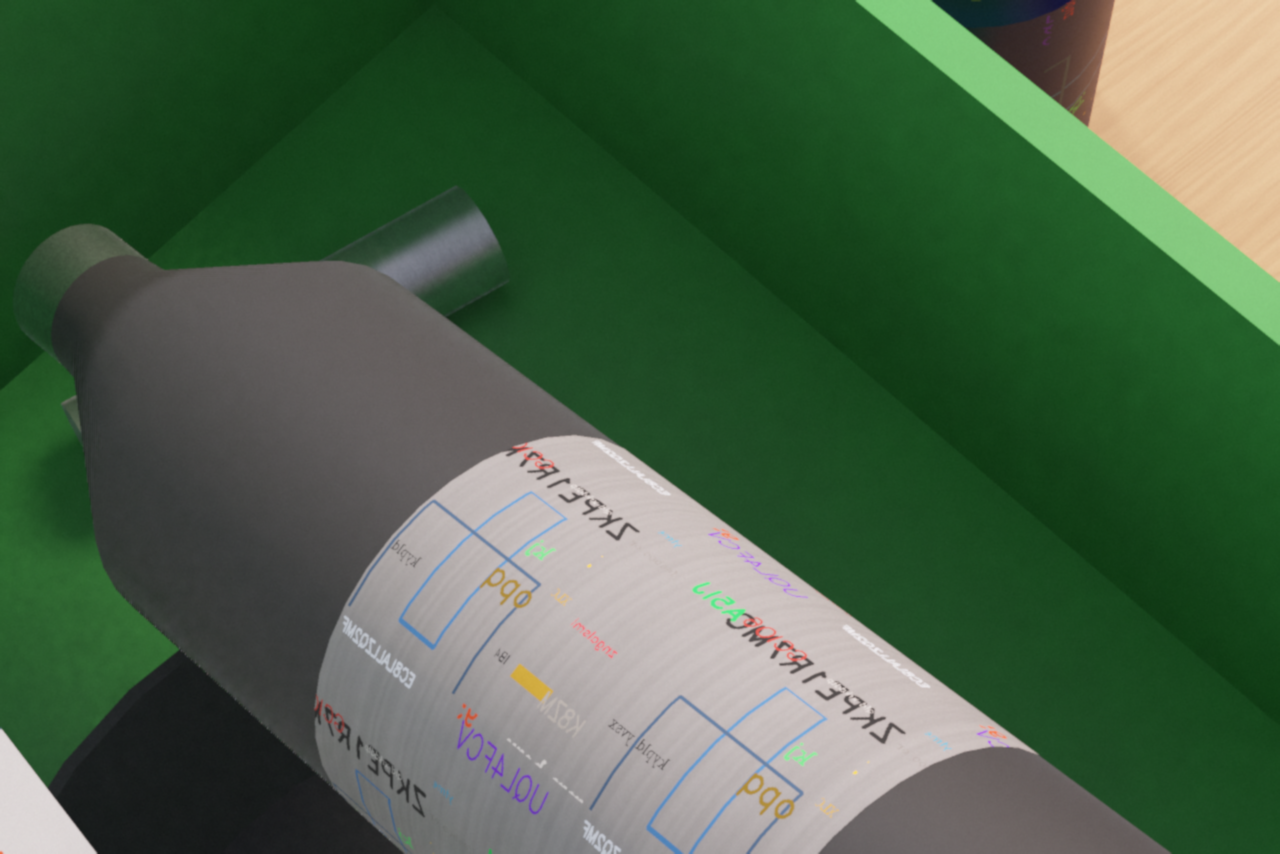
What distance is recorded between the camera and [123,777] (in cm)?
75.8

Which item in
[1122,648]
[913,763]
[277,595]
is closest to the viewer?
[913,763]

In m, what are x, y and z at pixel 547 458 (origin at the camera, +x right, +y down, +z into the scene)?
(-0.018, 0.006, 0.661)

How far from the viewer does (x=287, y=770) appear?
786 mm

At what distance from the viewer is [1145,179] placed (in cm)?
69.0

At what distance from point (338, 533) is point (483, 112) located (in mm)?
251

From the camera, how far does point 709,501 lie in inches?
33.24

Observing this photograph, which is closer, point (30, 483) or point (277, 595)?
point (277, 595)

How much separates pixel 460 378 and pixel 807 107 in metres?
0.125

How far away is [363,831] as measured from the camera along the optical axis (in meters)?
0.784

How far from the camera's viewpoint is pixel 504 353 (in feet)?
2.824

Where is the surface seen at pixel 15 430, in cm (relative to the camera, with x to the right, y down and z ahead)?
(-15.3, 0.1, 85.5)

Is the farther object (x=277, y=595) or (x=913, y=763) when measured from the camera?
(x=277, y=595)

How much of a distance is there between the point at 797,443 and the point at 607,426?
47 millimetres

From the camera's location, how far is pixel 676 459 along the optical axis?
2.785 feet

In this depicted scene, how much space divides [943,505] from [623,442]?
79mm

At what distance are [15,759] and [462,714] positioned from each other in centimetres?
10.6

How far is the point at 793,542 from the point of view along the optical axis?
0.840 metres

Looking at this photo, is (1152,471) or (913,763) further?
(1152,471)

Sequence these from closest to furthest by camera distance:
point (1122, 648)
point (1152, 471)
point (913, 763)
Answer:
1. point (913, 763)
2. point (1152, 471)
3. point (1122, 648)

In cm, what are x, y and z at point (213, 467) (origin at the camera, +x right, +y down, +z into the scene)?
(-8.3, 0.8, 68.1)

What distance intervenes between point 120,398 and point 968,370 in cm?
20.8

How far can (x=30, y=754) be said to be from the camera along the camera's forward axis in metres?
0.822
